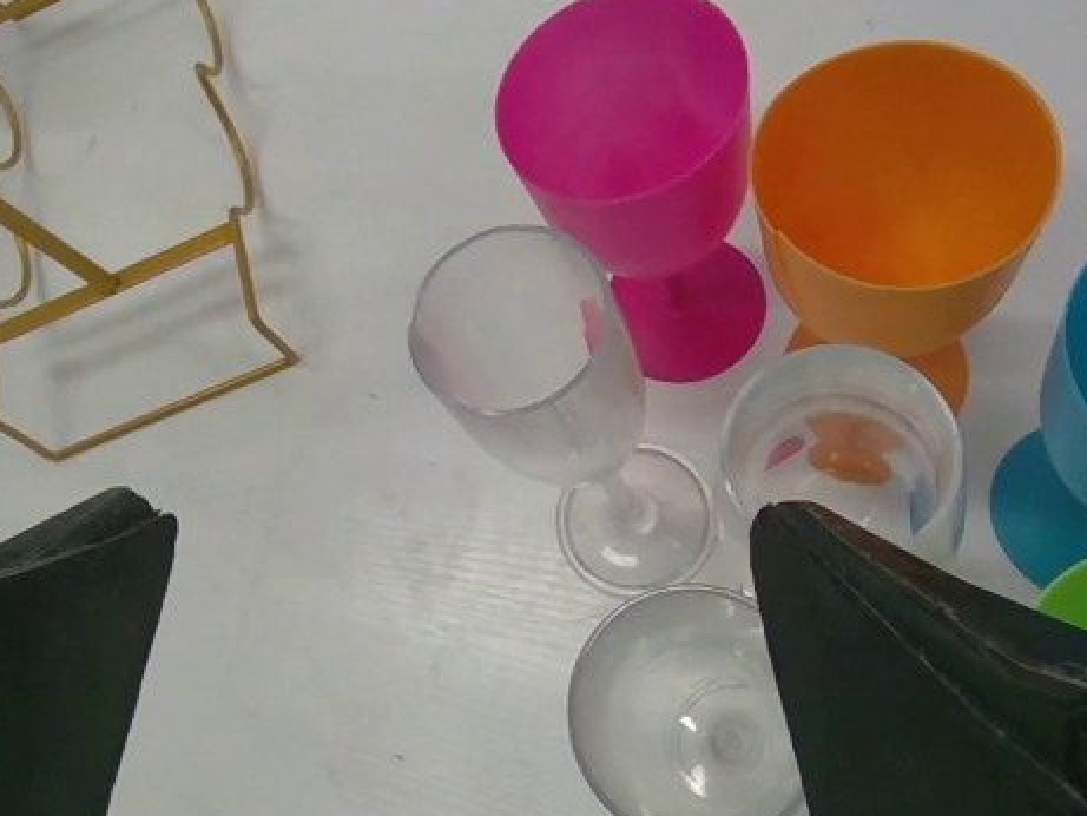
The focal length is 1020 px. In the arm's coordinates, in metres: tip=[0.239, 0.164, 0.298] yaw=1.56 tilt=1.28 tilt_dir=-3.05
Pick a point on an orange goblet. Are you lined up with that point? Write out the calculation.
Orange goblet: pixel (908, 152)
Spot straight below the gripper: (691, 704)
Error right in the picture: about 0.096 m
Error up in the picture: about 0.160 m
Picture right, in the arm's axes = (cos(yaw), sin(yaw)) = (cos(1.56), sin(1.56)) = (0.011, 1.000)
Picture up, in the arm's axes = (-sin(yaw), cos(yaw)) = (-1.000, 0.011)
Move = error right * picture right + error up * picture up = 0.096 * (0.011, 1.000) + 0.160 * (-1.000, 0.011) = (-0.159, 0.098) m
New position = tip + move = (0.239, 0.164) + (-0.159, 0.098) = (0.080, 0.262) m
Distance to move = sqrt((-0.159)^2 + 0.098^2) = 0.187 m
Lined up (within 0.02 m)? 0.187 >= 0.02, so no
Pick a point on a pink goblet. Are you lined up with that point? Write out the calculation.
Pink goblet: pixel (623, 97)
Spot straight below the gripper: (691, 704)
Error right in the picture: about 0.004 m
Error up in the picture: about 0.204 m
Picture right, in the arm's axes = (cos(yaw), sin(yaw)) = (cos(1.56), sin(1.56)) = (0.011, 1.000)
Picture up, in the arm's axes = (-sin(yaw), cos(yaw)) = (-1.000, 0.011)
Move = error right * picture right + error up * picture up = 0.004 * (0.011, 1.000) + 0.204 * (-1.000, 0.011) = (-0.204, 0.006) m
New position = tip + move = (0.239, 0.164) + (-0.204, 0.006) = (0.035, 0.170) m
Distance to move = sqrt((-0.204)^2 + 0.006^2) = 0.204 m
Lined up (within 0.02 m)? 0.204 >= 0.02, so no
